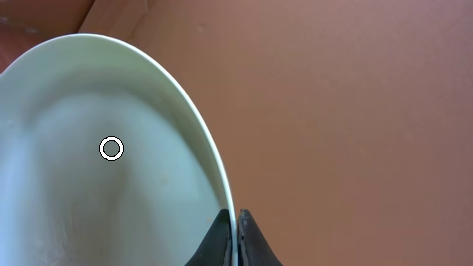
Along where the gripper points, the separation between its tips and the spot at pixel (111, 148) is 45 mm.
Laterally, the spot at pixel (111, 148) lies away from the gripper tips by 69 mm to the left.
